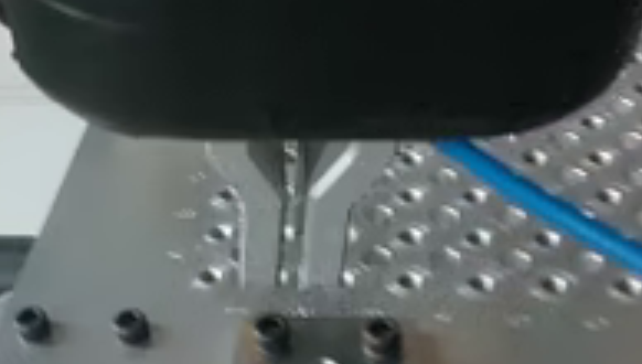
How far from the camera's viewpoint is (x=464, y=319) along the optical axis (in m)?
0.287

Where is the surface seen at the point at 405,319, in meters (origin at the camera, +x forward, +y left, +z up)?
(0.282, -0.023, -0.038)

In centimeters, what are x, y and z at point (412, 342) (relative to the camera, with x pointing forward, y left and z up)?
(27.5, -2.4, -4.3)

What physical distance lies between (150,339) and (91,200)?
72 mm

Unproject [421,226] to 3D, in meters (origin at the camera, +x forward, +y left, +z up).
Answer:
(0.319, -0.031, -0.014)

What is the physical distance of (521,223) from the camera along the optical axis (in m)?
0.318

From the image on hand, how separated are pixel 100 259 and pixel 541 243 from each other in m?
0.136

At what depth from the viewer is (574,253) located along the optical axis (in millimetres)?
306

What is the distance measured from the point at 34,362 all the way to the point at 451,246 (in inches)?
5.07

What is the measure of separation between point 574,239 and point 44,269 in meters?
0.163

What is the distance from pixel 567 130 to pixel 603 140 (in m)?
0.012

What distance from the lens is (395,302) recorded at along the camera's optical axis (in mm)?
293

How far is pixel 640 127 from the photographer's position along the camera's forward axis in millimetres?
353

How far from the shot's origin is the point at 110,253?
31.6cm

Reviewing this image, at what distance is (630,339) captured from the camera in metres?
0.278

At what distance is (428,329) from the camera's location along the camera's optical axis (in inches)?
11.19

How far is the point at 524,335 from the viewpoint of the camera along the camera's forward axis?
0.280m
